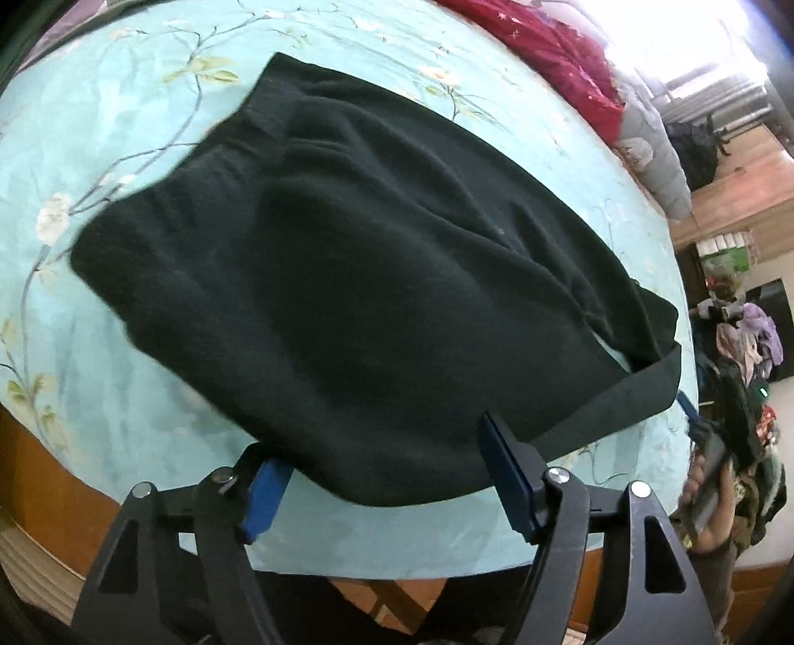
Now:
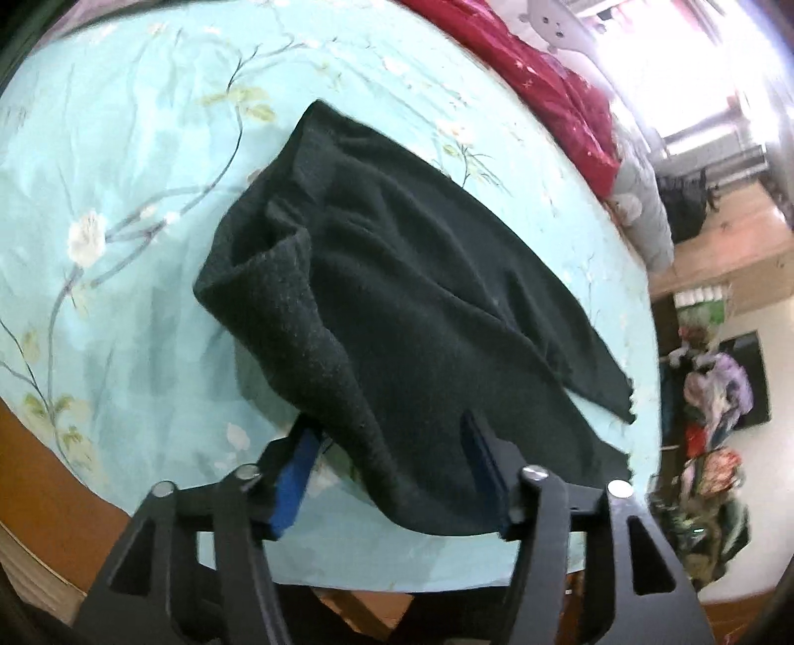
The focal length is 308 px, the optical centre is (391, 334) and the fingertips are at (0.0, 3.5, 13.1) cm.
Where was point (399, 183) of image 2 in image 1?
[374, 115]
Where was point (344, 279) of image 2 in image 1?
[312, 199]
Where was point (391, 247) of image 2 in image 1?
[368, 171]
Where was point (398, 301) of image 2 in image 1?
[380, 224]
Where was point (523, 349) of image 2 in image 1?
[541, 279]
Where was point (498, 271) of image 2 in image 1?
[501, 201]
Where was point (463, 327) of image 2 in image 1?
[463, 255]
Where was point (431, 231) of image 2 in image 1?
[417, 158]
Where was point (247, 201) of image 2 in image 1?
[199, 149]
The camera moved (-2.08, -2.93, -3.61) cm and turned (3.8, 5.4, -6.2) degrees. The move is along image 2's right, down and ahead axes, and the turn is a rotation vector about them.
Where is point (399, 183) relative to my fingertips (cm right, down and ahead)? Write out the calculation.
In image 1: (374, 115)
Lens distortion: too large to triangulate
Depth: about 24.3 cm
Right of the camera: about 0.7 cm
Down from the camera: about -13.0 cm
Offset = (right, down, depth) - fingertips = (0.7, -13.0, 24.3) - (0.0, 3.5, 13.1) = (0.7, -16.5, 11.2) cm
Is that point where the fingertips would close? no
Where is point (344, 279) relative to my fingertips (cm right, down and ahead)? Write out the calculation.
In image 1: (312, 199)
Lens distortion: too large to triangulate
Depth: about 18.0 cm
Right of the camera = (x - centre x) * depth / focal length = (344 - 391) * 18.0 / 308 = -2.7 cm
Down from the camera = (y - centre y) * depth / focal length = (279 - 334) * 18.0 / 308 = -3.2 cm
Offset = (right, down, depth) - fingertips = (-2.7, -3.2, 18.0) - (0.0, 3.5, 13.1) = (-2.7, -6.7, 4.9) cm
Is that point where the fingertips would close? no
